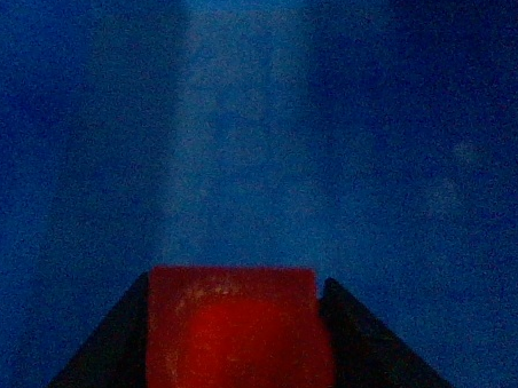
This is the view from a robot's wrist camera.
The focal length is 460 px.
The red block at [240, 361] lies roughly 2.7 centimeters from the fingertips.
